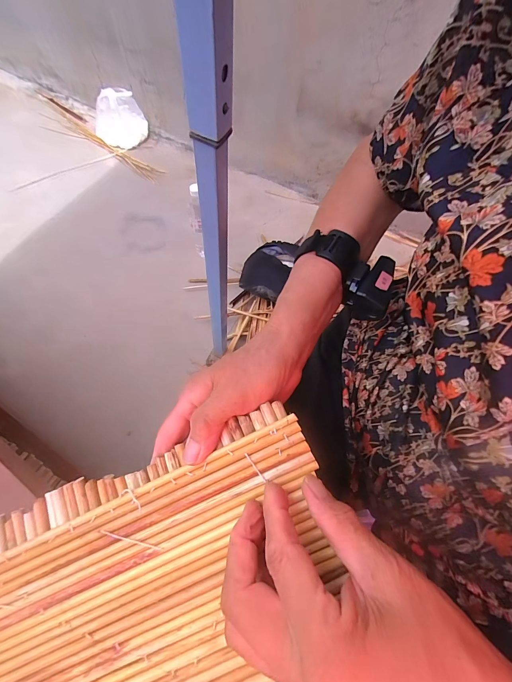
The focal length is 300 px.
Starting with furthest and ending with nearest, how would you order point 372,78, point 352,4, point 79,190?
point 79,190 → point 372,78 → point 352,4

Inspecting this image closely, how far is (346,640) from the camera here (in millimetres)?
127

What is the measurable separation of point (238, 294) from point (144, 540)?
71.9 cm

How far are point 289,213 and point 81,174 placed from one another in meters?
0.76

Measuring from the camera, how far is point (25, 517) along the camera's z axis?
0.23 metres

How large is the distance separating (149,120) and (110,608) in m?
1.45

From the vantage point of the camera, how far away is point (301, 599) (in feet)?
0.46

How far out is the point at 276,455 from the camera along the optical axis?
0.694ft

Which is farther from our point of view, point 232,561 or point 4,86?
point 4,86

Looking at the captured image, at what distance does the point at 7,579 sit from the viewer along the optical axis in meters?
0.22

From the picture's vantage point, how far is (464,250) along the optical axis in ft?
0.52

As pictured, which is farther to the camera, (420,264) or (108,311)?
(108,311)

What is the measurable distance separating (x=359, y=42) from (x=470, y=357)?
87.2cm

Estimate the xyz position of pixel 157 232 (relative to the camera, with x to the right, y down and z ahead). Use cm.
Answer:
(-32.3, -35.6, 98.7)

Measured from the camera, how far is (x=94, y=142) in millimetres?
1165

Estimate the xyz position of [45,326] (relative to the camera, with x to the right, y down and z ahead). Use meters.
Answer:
(-0.612, -0.041, 0.878)

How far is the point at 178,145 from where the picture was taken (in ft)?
3.97

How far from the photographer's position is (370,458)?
10.90 inches

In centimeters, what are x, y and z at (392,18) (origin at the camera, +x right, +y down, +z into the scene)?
(29.0, -68.4, 64.1)

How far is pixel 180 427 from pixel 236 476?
57mm

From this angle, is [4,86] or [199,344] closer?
[199,344]

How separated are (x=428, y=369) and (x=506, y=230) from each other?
0.371 ft

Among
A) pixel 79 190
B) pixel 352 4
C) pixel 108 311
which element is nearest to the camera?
pixel 352 4
